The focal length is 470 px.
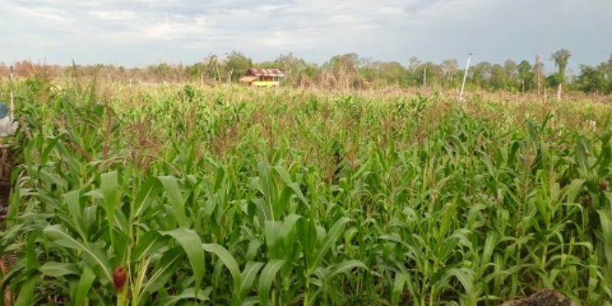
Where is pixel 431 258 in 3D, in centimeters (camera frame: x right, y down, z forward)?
(64, 54, 240)

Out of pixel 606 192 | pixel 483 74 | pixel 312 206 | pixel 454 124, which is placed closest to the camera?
pixel 312 206

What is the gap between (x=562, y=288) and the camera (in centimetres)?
266

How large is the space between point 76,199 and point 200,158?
147 centimetres

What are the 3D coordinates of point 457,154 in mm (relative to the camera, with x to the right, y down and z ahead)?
(1182, 15, 3672)

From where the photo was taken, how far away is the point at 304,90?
14.8m

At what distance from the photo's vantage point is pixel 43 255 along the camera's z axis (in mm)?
2305

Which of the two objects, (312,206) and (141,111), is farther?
(141,111)

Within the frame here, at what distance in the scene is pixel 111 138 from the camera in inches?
146

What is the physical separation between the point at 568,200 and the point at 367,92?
14.4 metres

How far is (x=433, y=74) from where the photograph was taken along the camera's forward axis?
26.7 meters

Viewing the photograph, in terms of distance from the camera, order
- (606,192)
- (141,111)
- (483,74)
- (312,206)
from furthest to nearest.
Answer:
(483,74)
(141,111)
(606,192)
(312,206)

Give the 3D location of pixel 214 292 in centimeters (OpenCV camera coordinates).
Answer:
(-39, 59, 201)

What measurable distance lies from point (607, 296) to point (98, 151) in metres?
3.65

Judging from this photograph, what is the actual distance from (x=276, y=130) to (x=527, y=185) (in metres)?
3.37

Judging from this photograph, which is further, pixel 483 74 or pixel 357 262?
pixel 483 74

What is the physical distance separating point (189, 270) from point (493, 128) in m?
4.77

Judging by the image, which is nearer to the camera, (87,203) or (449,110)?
(87,203)

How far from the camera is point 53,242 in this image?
1880 millimetres

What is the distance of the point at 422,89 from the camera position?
52.7 ft

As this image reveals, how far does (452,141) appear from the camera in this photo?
520 cm

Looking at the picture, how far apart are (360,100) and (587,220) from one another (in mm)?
8642

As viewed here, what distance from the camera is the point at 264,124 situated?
566 cm
